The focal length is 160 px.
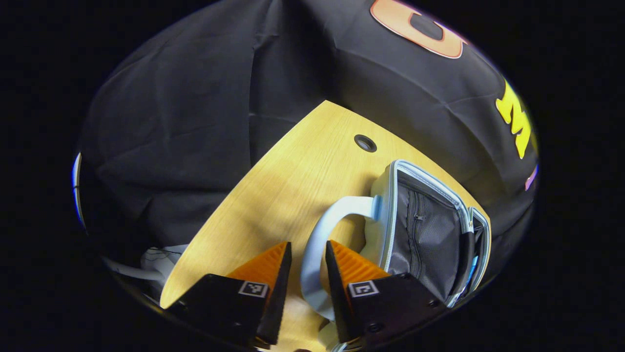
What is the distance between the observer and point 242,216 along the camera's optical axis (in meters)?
0.147

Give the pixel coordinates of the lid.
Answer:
(425, 230)

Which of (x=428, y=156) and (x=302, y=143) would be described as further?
(x=428, y=156)

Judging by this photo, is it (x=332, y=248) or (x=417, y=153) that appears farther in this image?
(x=417, y=153)

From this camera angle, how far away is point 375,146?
288 mm

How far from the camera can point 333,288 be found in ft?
0.242

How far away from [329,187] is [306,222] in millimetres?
60

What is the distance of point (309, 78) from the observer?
31.9cm

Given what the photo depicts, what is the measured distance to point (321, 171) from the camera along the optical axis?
20.9 centimetres

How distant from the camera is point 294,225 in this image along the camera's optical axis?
160 mm

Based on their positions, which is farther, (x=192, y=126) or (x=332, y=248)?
(x=192, y=126)

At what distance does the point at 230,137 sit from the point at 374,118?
0.414 metres

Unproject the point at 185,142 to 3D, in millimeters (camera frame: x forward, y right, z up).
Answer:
(316, -355, 114)

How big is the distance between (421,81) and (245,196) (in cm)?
43.6

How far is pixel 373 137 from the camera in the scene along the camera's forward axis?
1.017 feet

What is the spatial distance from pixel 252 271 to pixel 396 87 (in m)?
0.439

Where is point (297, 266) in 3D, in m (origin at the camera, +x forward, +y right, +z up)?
(0.134, -0.015, -0.103)

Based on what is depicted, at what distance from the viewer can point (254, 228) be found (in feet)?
0.476
